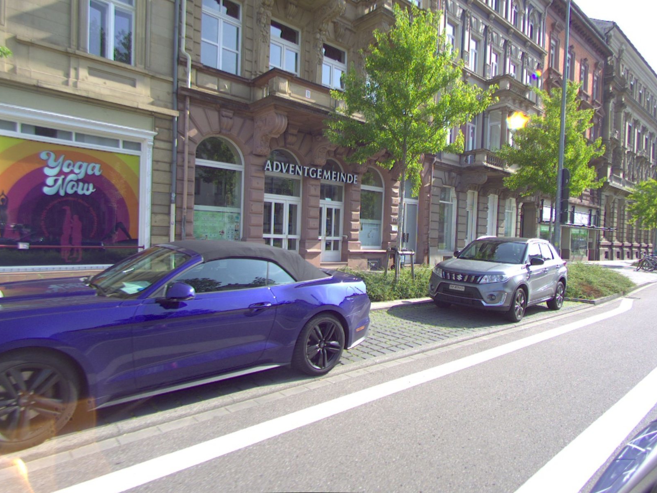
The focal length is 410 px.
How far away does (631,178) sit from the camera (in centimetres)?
3792

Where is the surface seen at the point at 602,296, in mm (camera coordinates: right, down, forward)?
(7651, 1348, 11740)

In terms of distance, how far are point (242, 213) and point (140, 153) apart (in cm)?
343

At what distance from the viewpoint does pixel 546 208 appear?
2739 cm

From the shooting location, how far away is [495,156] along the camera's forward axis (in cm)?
2098

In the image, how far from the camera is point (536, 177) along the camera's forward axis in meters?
17.3

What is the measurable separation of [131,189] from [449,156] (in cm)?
1457

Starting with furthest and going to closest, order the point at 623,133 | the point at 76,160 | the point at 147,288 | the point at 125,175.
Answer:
the point at 623,133
the point at 125,175
the point at 76,160
the point at 147,288

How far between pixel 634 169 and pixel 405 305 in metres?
44.4

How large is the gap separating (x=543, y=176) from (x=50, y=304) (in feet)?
59.5

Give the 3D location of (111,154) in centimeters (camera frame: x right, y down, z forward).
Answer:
(-553, -225, 1015)

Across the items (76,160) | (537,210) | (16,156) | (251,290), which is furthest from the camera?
(537,210)

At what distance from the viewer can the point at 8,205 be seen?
880 cm

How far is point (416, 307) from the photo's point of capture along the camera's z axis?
8.80 m

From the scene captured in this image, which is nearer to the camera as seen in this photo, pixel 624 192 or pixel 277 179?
pixel 277 179

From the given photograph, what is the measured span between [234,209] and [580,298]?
33.5 feet

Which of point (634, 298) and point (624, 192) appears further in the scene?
point (624, 192)

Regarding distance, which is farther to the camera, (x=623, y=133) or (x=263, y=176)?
(x=623, y=133)

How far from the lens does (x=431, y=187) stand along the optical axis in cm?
1869

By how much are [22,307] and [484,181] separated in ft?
65.9

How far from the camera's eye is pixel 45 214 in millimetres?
9258

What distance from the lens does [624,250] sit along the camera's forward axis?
39.4 meters

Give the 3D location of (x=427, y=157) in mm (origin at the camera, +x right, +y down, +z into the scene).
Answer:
(4442, -3882, 18507)
